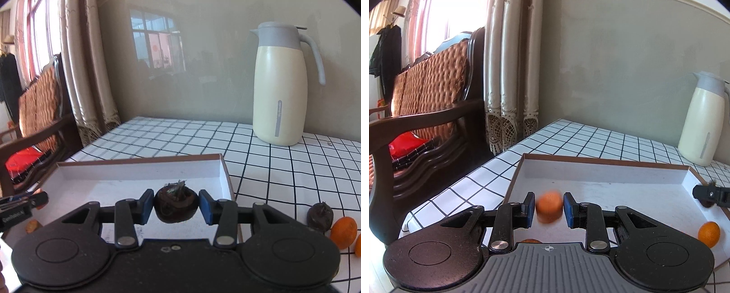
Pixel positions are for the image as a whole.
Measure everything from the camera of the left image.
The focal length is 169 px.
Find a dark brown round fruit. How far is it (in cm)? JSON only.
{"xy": [177, 206], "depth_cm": 11.7}
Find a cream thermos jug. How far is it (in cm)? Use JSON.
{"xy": [281, 90], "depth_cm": 27.0}
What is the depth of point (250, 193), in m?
0.233
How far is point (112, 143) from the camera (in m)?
0.449
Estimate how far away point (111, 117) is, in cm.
62.8
